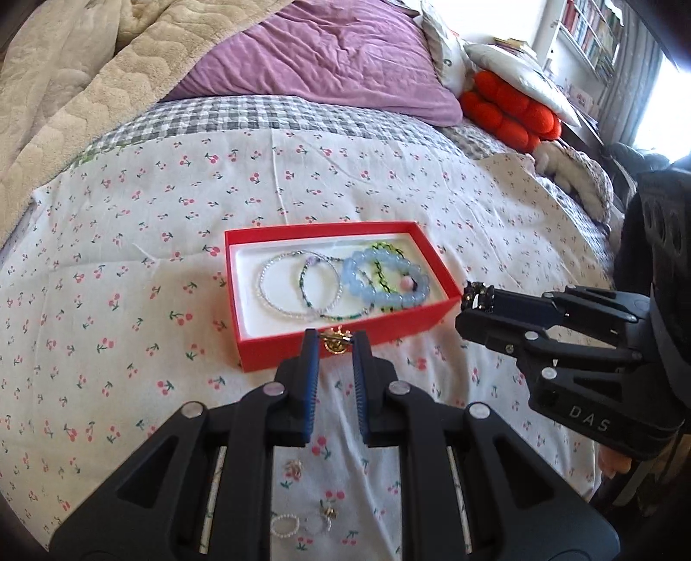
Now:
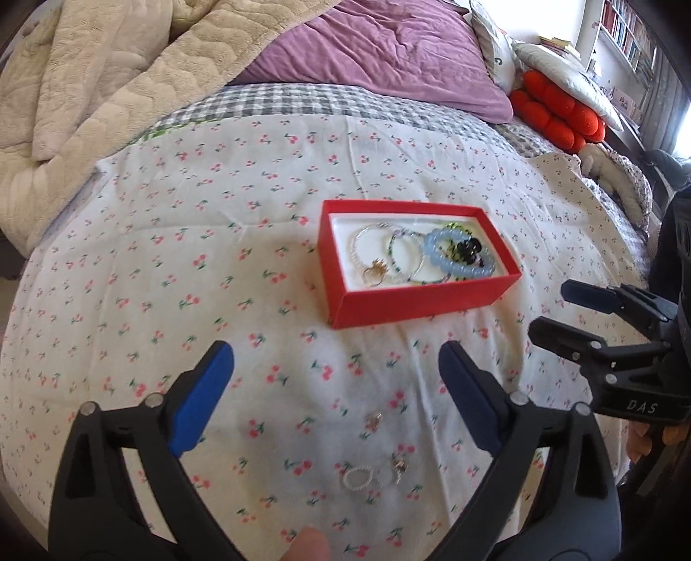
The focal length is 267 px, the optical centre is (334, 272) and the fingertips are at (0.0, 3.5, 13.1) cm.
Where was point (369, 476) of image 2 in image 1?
[297, 524]
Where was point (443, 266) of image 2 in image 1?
[364, 296]
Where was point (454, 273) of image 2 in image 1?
[378, 303]
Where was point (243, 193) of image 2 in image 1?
[157, 223]
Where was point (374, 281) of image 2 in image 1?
[281, 319]
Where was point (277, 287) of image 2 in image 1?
[183, 329]
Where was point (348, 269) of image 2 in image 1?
[250, 308]
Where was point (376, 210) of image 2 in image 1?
[286, 237]
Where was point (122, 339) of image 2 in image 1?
[54, 383]
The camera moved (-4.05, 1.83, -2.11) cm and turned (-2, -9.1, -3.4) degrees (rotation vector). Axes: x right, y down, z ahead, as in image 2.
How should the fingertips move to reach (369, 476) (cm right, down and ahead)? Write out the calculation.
Match in image 1: (297, 524)
Lens distortion: too large to triangulate
Depth by eye ≈ 14.5 cm
Right of the camera ≈ 2.5 cm
Down from the camera ≈ 14.4 cm
Offset = (right, down, depth) − fingertips = (2.5, 14.4, 14.5) − (0.0, 3.5, 13.1) = (2.5, 10.9, 1.4) cm
Would the fingertips close on that exact spot? no
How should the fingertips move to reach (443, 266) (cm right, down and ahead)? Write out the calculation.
Match in image 1: (364, 296)
Lens distortion: too large to triangulate
Depth by eye ≈ 21.7 cm
Right of the camera ≈ 9.4 cm
Down from the camera ≈ -0.5 cm
Offset = (right, down, depth) − fingertips = (9.4, -0.5, 21.7) − (0.0, 3.5, 13.1) = (9.4, -4.0, 8.6) cm
Would the fingertips close on that exact spot? no
